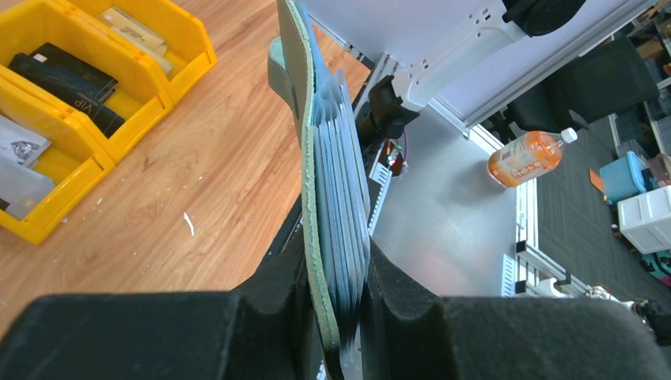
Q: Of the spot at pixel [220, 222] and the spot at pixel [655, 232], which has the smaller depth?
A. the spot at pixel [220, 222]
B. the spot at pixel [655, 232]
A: A.
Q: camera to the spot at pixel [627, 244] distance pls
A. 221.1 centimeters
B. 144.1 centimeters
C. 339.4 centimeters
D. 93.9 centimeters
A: C.
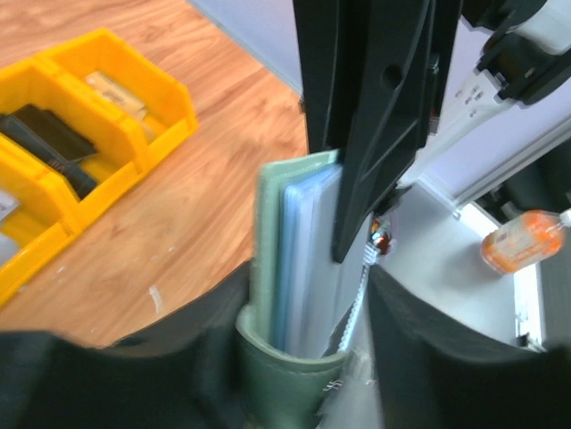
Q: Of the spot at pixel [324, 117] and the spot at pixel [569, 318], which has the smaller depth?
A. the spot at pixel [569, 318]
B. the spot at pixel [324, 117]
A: B.
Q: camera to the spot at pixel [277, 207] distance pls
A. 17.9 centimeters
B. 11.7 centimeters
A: B.
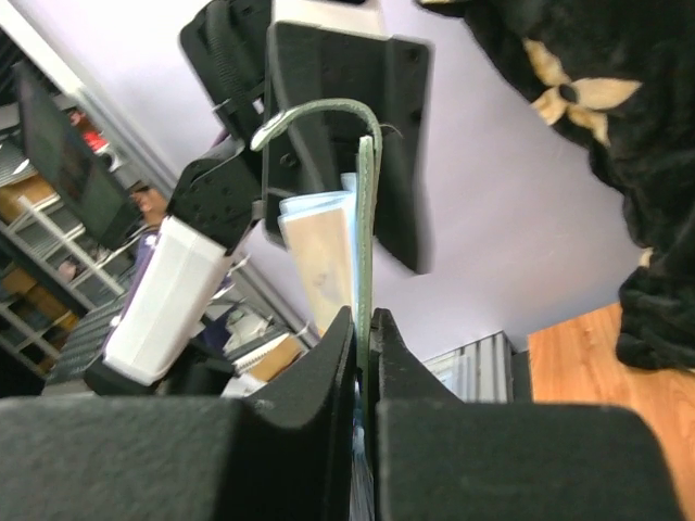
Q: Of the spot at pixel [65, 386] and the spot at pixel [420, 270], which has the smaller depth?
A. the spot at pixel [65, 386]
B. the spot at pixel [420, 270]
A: B.
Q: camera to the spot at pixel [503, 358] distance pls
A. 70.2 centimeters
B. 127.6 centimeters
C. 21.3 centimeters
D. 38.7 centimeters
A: A.
